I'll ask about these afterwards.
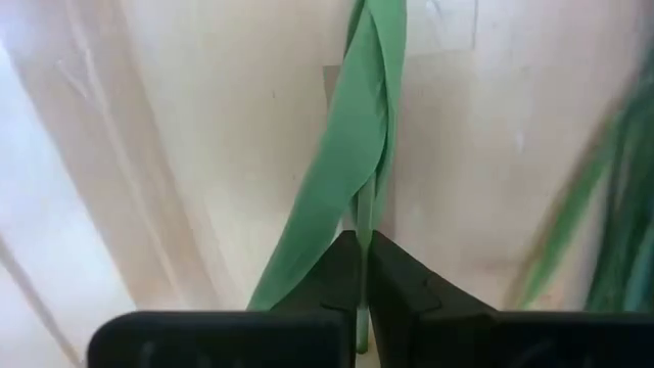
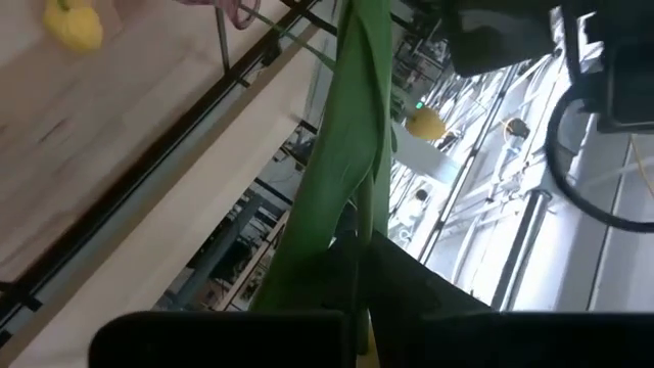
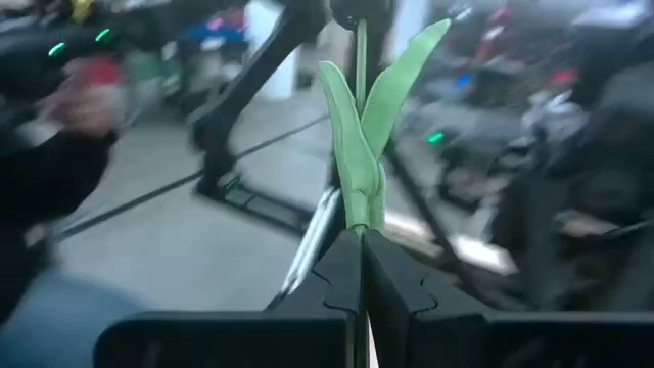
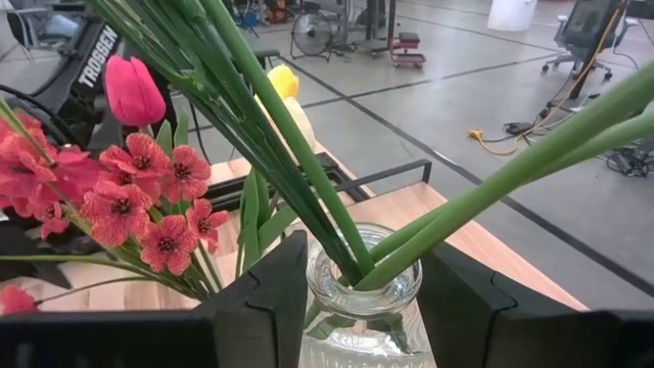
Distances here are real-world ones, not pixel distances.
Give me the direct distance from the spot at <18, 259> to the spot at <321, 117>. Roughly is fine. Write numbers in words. two thousand eight hundred six millimetres
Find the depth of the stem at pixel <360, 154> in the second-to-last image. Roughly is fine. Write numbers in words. one hundred twenty-four millimetres
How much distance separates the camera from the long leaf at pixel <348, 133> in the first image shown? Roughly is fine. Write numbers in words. ninety-two millimetres
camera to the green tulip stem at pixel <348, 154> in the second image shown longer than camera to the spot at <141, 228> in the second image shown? no
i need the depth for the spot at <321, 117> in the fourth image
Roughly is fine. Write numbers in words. three thousand fourteen millimetres
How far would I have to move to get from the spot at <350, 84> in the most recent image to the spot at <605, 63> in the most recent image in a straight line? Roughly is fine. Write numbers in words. two thousand four hundred sixty-eight millimetres
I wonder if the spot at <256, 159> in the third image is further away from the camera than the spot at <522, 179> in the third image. yes
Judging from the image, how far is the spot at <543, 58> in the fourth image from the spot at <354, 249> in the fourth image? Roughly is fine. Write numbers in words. five thousand one hundred twelve millimetres
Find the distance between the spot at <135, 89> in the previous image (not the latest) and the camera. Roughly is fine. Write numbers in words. two thousand nine hundred eighty millimetres
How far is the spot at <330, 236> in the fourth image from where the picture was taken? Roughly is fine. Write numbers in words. ninety-four millimetres
